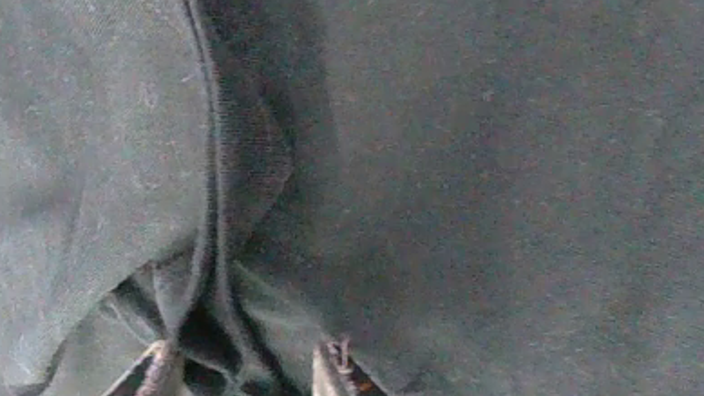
The Euclidean distance from the gripper fingertips to the fabric at pixel column 458, row 102 is 67 mm.
